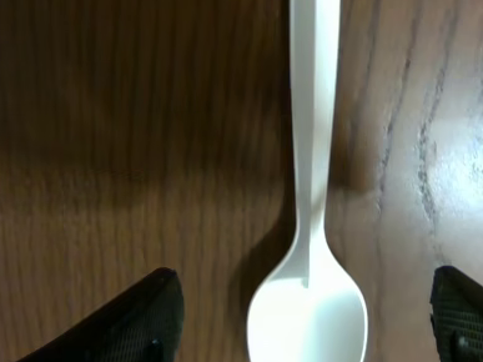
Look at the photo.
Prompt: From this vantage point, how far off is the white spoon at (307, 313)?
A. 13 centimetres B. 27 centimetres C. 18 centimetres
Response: A.

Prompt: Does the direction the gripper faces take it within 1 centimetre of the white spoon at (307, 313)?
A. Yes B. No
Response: B.

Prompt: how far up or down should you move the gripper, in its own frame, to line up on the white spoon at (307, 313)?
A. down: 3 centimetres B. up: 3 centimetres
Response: A.

